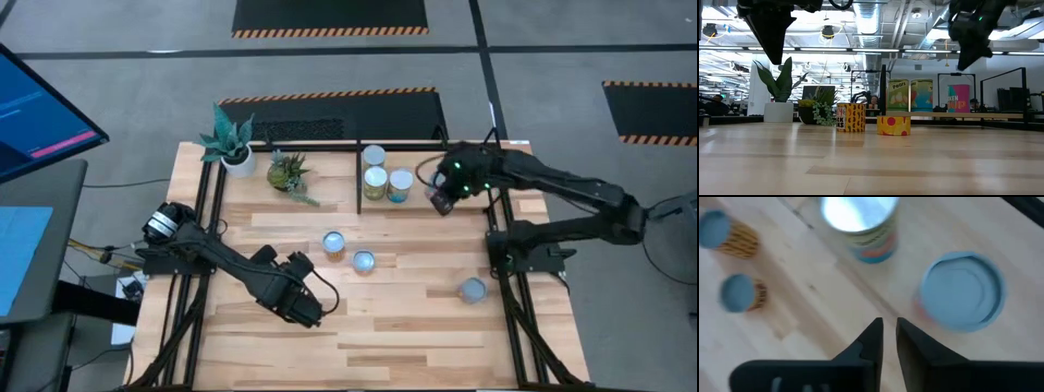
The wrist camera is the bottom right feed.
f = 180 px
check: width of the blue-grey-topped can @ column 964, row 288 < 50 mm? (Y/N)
N

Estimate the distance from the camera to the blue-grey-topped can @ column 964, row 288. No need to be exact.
The depth is 145 mm.

